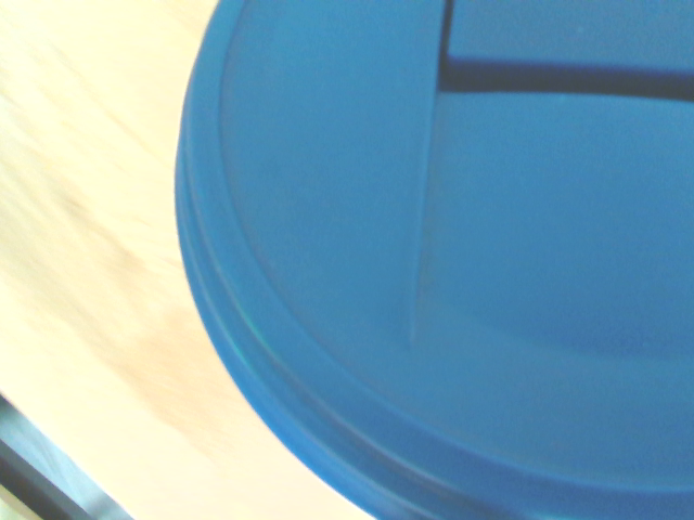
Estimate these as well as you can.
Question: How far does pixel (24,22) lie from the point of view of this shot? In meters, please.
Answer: Around 0.34 meters.

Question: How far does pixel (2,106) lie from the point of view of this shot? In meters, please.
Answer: Around 0.34 meters.

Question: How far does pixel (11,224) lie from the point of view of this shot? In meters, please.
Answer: Around 0.34 meters.

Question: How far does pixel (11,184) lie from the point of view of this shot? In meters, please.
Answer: Around 0.34 meters.

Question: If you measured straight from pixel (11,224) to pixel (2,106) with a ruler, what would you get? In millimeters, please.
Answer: Around 60 millimeters.

